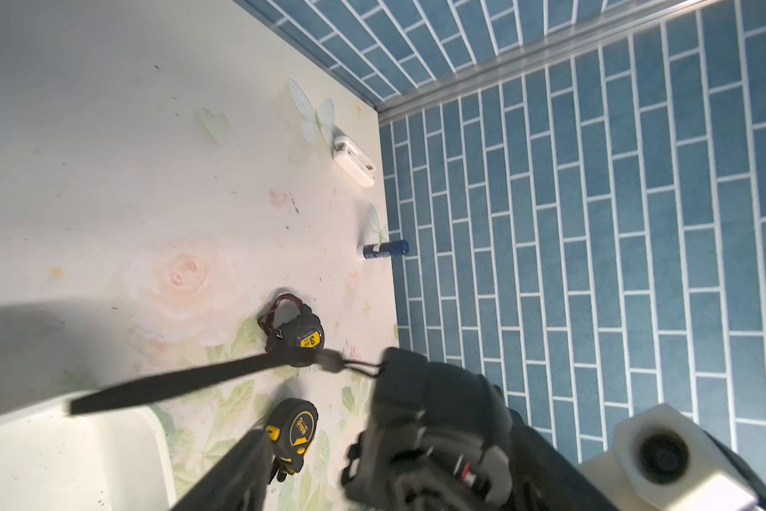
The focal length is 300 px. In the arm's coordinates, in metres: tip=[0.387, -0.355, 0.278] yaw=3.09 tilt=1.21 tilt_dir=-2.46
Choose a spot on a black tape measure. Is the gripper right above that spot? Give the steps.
Black tape measure: at (292, 420)
Spot straight below the gripper: (60, 377)
Error right in the image ≈ 0.197 m
Error up in the image ≈ -0.068 m
Image right, in the arm's axes = (cos(yaw), sin(yaw)) = (cos(3.09), sin(3.09)) = (-0.999, 0.052)
Image up, in the arm's axes = (-sin(yaw), cos(yaw)) = (-0.052, -0.999)
Move = error right × image right + error up × image up = 0.197 × (-0.999, 0.052) + (-0.068) × (-0.052, -0.999) = (-0.193, 0.078) m
New position = tip + move = (0.387, -0.355) + (-0.193, 0.078) = (0.194, -0.277) m
Length of the move = √((-0.193)² + 0.078²) = 0.208 m
Lined up (within 0.02 m)? 0.208 ≥ 0.02, so no
